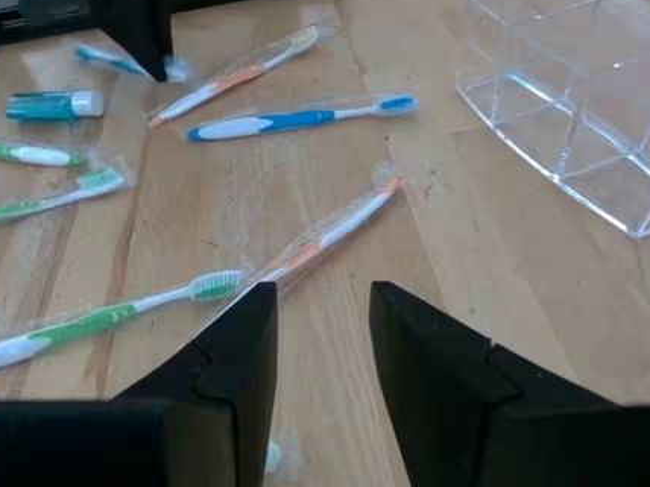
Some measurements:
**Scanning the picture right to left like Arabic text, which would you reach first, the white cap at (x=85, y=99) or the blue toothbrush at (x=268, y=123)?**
the blue toothbrush

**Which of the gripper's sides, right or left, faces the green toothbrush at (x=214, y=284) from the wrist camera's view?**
left

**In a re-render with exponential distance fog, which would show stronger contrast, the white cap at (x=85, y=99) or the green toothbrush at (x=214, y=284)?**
the green toothbrush

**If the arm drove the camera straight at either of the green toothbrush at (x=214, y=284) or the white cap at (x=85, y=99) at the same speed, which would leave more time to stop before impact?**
the white cap

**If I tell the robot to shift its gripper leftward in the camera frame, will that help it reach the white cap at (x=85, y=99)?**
yes

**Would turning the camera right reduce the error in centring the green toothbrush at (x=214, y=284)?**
no

